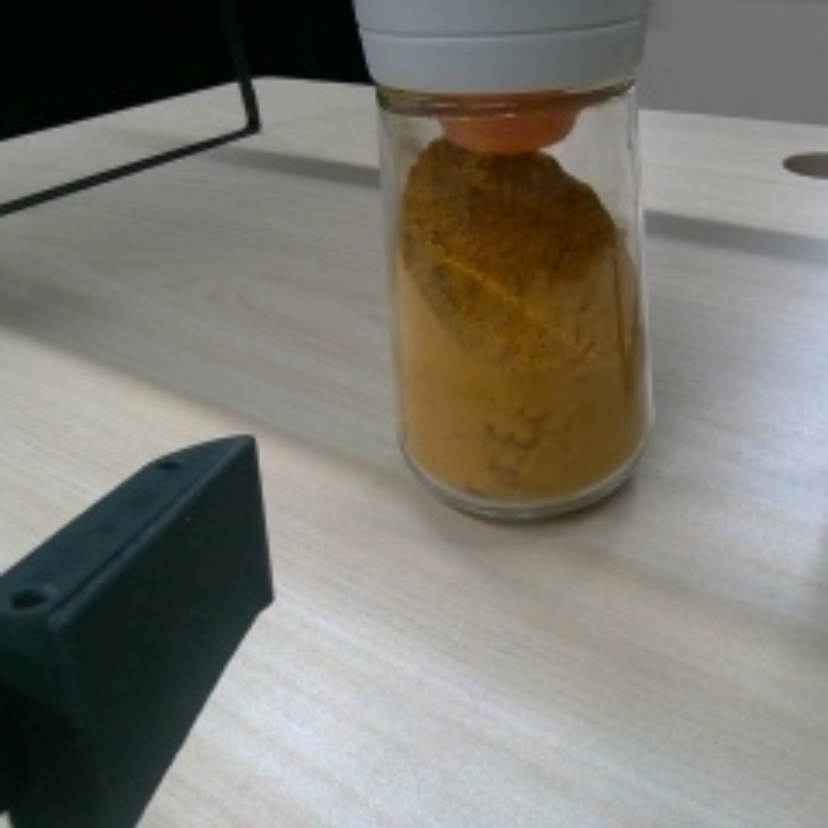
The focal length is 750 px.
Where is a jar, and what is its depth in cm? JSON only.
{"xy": [508, 153], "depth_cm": 14.4}
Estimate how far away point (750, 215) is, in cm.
32.8
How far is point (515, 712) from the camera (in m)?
0.141
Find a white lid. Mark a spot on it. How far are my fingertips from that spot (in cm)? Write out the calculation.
Where the fingertips would meet: at (589, 457), depth ~ 11.2 cm
White lid: at (474, 46), depth ~ 13.0 cm
Ahead = object depth - fingertip depth = 13.0 - 11.2 = 1.8 cm
Right of the fingertips ~ -1.9 cm
Down from the fingertips ~ -7.1 cm
Total distance = sqrt(ahead**2 + right**2 + down**2) = sqrt(1.8**2 + (-1.9)**2 + (-7.1)**2) = 7.6 cm
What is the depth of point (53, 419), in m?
0.228
